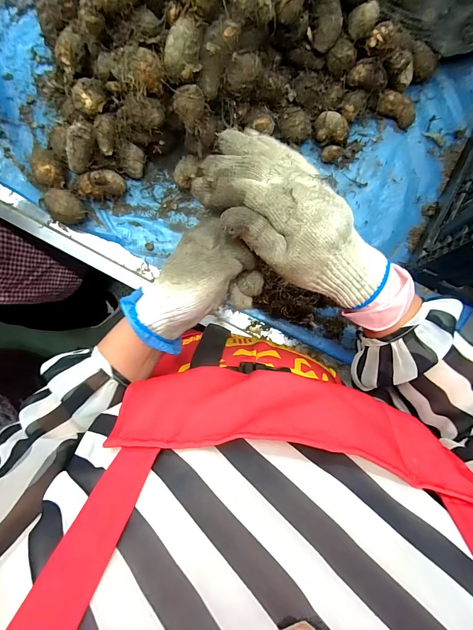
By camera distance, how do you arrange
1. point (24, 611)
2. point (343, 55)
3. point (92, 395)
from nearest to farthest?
point (24, 611) → point (92, 395) → point (343, 55)

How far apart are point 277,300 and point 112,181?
0.978 ft

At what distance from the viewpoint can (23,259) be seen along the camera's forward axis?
0.619 m

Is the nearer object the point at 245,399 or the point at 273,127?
the point at 245,399

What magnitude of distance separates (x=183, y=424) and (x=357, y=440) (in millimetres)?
111

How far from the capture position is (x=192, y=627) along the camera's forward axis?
0.132 m

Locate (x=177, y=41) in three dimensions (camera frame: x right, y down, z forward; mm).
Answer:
(-66, -304, 352)

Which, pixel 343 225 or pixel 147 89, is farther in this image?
pixel 147 89

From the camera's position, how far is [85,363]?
0.290 m

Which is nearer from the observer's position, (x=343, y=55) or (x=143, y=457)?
(x=143, y=457)

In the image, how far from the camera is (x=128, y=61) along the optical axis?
35.3 centimetres

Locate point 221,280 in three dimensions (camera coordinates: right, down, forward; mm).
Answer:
(-13, -30, 274)

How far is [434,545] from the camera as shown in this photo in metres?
0.157

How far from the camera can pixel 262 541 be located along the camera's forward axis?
158mm

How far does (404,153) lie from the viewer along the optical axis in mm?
503

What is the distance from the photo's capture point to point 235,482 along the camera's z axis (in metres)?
0.183

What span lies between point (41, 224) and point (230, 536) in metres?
0.496

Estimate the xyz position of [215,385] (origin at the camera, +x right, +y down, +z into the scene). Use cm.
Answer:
(-1.6, 5.5, 24.6)

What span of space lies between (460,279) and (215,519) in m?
0.459

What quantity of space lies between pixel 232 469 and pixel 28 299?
2.155 feet

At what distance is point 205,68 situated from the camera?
0.383 m

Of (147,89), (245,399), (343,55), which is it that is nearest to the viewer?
(245,399)

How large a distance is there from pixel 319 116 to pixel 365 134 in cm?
8.8
